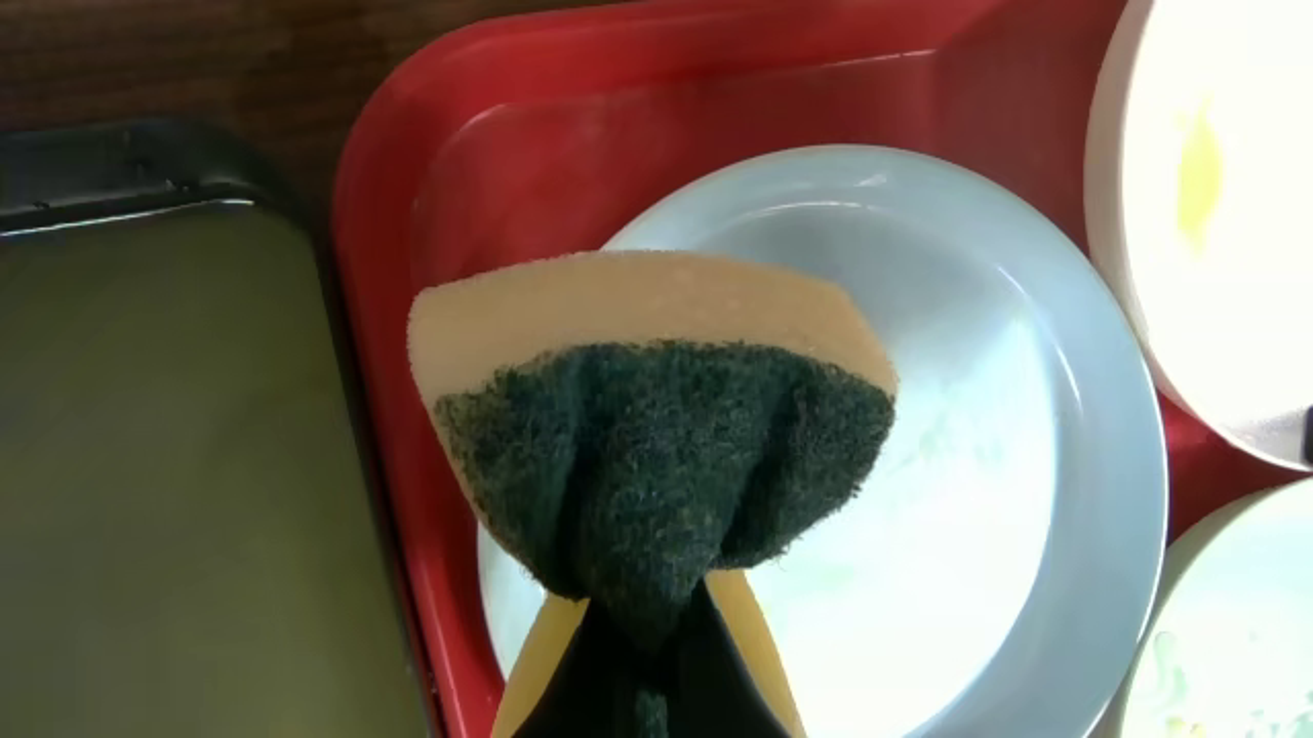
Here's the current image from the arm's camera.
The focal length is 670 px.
<question>What's the camera depth reading for the white plate at pixel (955,601), in m? Just the number.</question>
<answer>0.196</answer>
<question>Find the true width of the sponge at pixel (659,386). Use m. Just the number.</question>
<answer>0.045</answer>
<question>Give the depth of the red tray at pixel (559,113) relative to the camera. Use m. Just the number.</question>
<answer>0.170</answer>
<question>Depth estimate for the sponge at pixel (659,386), please. Use m. Just the number.</question>
<answer>0.069</answer>
